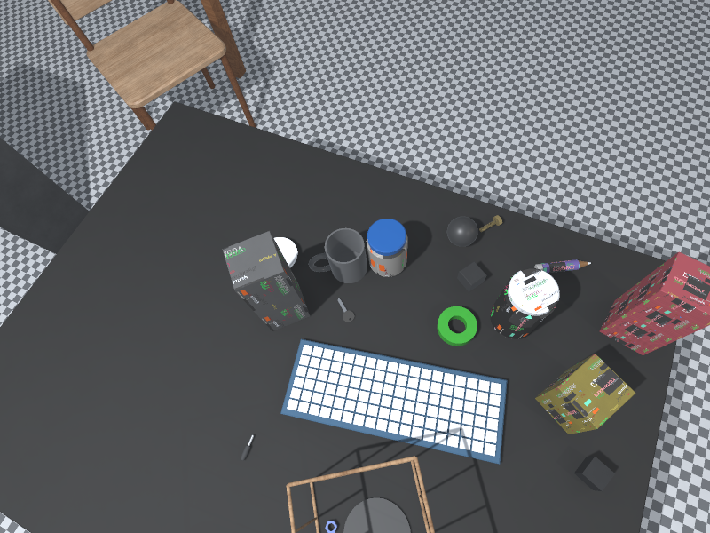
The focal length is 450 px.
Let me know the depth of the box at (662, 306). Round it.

Seen from the camera, the box at (662, 306) lies at a depth of 24 in.

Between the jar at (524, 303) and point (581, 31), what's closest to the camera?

In this photo, of the jar at (524, 303) and point (581, 31), the one closer to the camera is the jar at (524, 303).

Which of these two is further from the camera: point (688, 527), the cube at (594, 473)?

In terms of distance to the camera, between point (688, 527) and the cube at (594, 473) the larger belongs to point (688, 527).

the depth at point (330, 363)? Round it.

The z-distance from the camera to point (330, 363) is 30 in.

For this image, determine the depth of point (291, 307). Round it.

The camera sees point (291, 307) at a depth of 30 in.

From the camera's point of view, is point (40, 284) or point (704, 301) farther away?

Given point (704, 301) and point (40, 284), the farther one from the lens is point (40, 284).

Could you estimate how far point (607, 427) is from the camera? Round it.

In this image, the depth of point (607, 427) is roughly 28 in.

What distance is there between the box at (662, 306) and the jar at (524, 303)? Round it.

A straight line from the box at (662, 306) to the jar at (524, 303) would be 7 in long.

